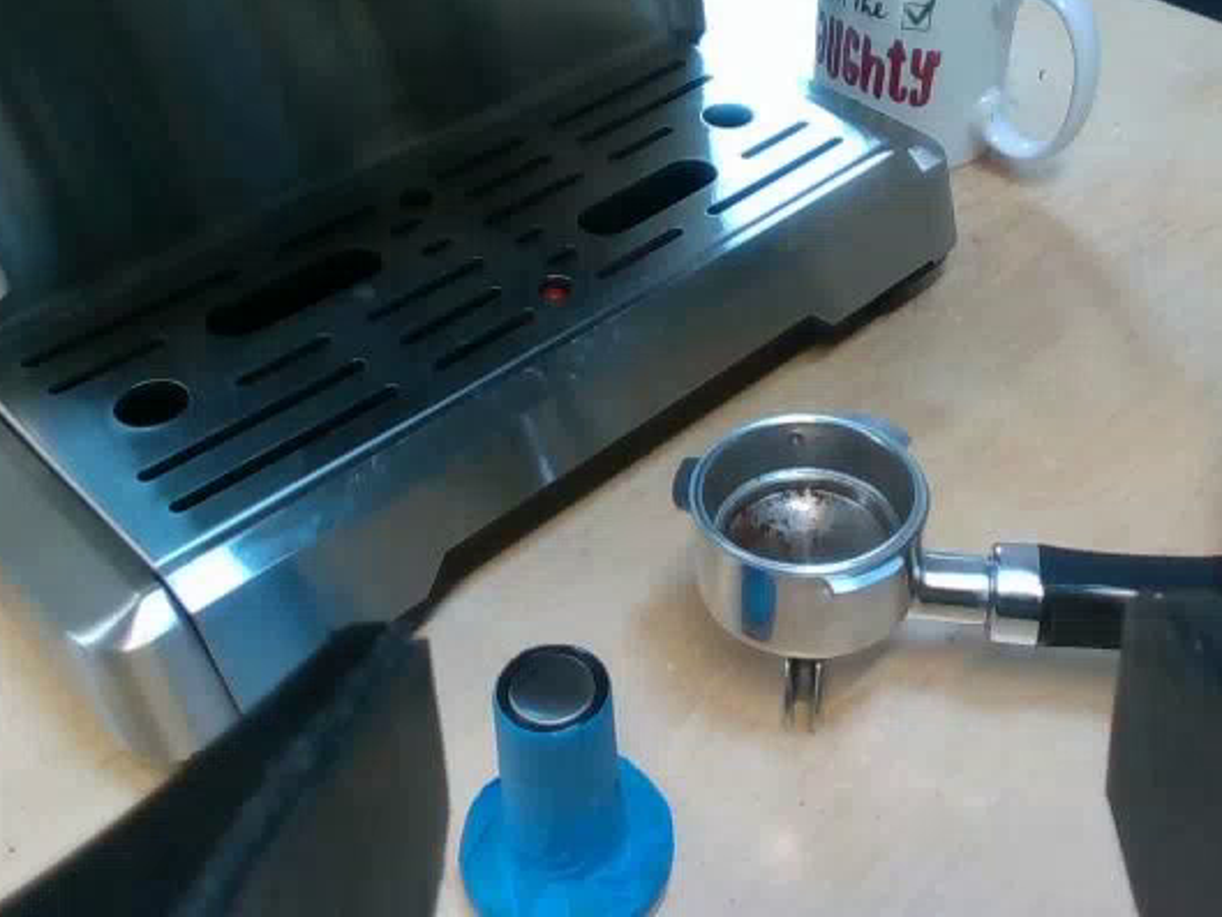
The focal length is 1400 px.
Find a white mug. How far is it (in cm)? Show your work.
Pixel: (936, 12)
Opposite edges: (818, 15), (1093, 30)
Size in pixels = √((1093 − 818)² + (30 − 15)²) = 275 px
True size ≈ 10.9 cm
Distance from the camera = focal length × true size / size in pixels = 1400 × 10.9 / 275 = 55.5 cm
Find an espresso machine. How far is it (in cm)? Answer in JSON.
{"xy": [400, 271], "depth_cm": 42.9}
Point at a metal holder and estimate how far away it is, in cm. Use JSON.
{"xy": [807, 530], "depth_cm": 36.1}
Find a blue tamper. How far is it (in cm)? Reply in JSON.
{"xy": [562, 791], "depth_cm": 30.0}
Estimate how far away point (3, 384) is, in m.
0.383
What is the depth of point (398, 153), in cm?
47.6
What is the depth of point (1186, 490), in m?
0.448
